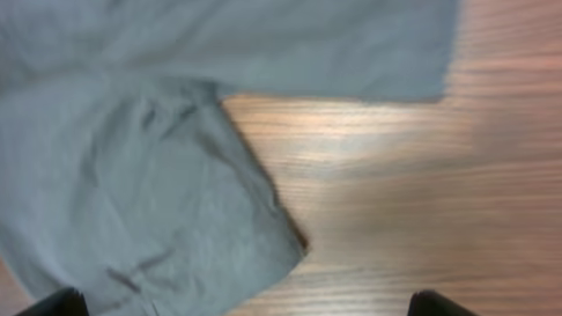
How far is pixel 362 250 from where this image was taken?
0.31 metres

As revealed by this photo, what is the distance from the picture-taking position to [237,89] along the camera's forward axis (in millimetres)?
329

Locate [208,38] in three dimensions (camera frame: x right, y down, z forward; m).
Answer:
(-0.065, -0.106, 0.333)

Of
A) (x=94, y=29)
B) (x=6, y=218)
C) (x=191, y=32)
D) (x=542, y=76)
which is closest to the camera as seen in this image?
(x=542, y=76)

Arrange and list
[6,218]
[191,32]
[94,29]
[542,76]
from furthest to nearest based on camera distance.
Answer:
[6,218] → [94,29] → [191,32] → [542,76]

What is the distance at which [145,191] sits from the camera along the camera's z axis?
0.36m

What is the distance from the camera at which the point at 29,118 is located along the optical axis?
1.265 feet

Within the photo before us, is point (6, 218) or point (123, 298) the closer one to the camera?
point (123, 298)

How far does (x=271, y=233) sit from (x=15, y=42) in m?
0.34

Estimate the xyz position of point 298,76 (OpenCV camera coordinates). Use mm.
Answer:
(14, -67, 316)

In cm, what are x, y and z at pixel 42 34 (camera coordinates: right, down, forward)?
(-25.1, -13.1, 37.5)

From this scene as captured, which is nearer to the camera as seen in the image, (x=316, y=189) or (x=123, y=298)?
(x=316, y=189)

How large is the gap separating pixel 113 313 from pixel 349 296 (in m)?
0.24

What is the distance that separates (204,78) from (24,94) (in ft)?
0.71

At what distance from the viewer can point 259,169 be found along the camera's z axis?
329mm

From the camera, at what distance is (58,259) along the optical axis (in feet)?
1.26

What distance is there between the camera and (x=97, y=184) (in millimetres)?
369

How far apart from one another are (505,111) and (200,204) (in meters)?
0.25

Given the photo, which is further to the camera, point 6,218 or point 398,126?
point 6,218

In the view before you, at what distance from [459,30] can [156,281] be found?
1.105ft

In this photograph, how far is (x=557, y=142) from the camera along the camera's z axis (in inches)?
10.91

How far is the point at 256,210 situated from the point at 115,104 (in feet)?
0.57

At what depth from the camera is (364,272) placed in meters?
0.31
